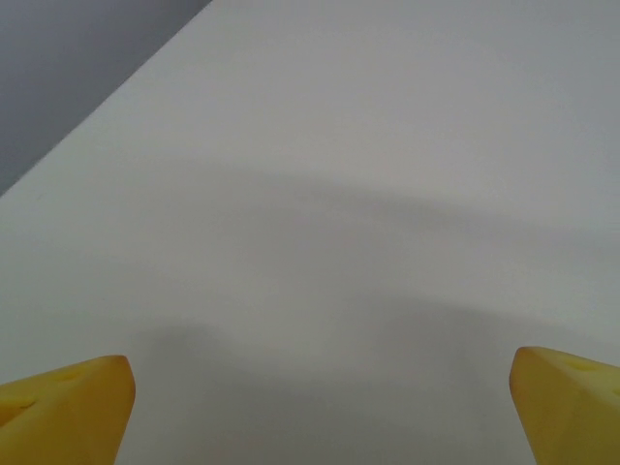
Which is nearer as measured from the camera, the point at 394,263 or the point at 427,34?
the point at 394,263

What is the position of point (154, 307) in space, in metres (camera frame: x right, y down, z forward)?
(-0.061, 0.030, 0.151)

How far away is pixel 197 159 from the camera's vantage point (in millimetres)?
207

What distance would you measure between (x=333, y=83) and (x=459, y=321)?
178 mm

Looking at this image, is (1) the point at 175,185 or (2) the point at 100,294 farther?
(1) the point at 175,185

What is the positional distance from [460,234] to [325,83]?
0.143 metres

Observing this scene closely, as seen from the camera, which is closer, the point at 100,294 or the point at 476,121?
the point at 100,294

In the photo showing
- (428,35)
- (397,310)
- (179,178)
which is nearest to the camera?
(397,310)

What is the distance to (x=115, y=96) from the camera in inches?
9.79

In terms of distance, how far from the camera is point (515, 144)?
0.214 m

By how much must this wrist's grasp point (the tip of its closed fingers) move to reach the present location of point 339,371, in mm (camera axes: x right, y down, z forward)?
(10, 15, 41)

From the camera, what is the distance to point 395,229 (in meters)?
0.175

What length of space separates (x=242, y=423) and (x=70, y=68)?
318 millimetres

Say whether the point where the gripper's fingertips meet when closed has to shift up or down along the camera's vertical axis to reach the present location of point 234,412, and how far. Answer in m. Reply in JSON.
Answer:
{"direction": "down", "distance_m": 0.025}

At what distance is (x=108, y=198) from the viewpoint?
189 millimetres

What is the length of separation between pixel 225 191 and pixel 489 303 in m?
0.131

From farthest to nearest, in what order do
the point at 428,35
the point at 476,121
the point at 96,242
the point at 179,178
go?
the point at 428,35 > the point at 476,121 > the point at 179,178 > the point at 96,242

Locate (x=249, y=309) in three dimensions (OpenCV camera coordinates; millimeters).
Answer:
(-23, 30, 150)

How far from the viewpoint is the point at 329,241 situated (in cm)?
17.0

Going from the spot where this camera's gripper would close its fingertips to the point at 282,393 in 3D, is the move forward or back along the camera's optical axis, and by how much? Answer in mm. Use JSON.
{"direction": "forward", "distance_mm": 36}

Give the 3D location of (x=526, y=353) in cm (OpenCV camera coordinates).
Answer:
(5.0, 2.8, 8.6)

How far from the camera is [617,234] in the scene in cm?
17.2

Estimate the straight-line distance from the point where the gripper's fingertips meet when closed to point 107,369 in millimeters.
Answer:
48

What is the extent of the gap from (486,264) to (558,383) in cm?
9.2

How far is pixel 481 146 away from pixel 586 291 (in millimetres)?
94

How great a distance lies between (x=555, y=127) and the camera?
22.3cm

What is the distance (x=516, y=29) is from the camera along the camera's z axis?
30.9 cm
